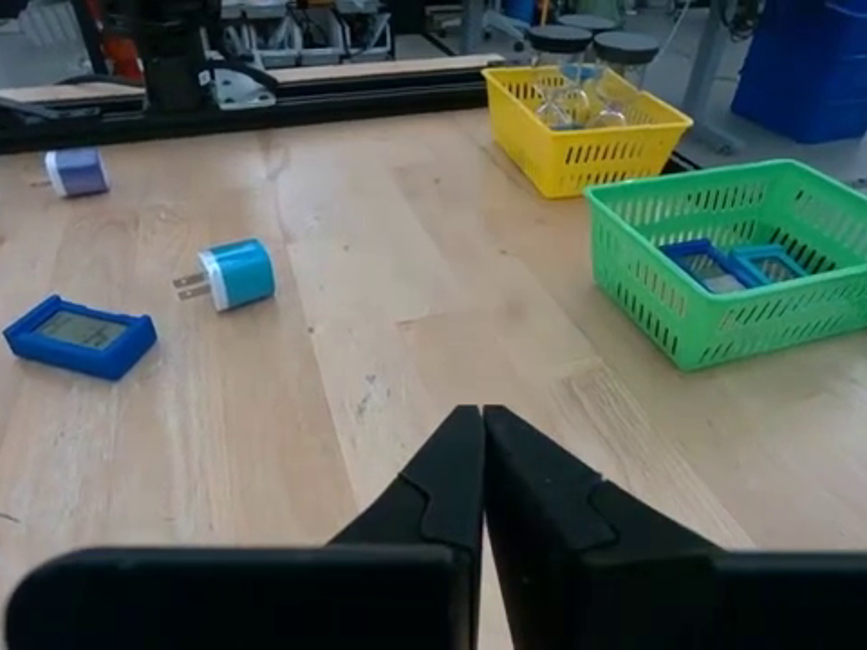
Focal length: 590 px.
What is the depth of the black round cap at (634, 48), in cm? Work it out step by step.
Physical span ≈ 4.2 cm
Edge pixels: (595, 48), (658, 48)
Apparent span = 658 - 595 = 63 px
Distance from the camera = focal length * physical span / apparent span = 590 * 4.2 / 63 = 39.3 cm
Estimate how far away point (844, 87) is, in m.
2.430
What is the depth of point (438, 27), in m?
3.501
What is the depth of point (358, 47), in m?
1.990
